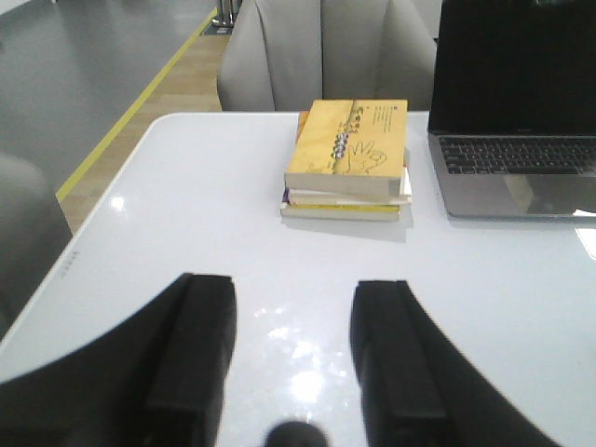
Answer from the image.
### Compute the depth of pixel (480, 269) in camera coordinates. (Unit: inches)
20.3in

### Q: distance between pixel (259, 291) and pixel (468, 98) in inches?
17.7in

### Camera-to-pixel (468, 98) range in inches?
27.8in

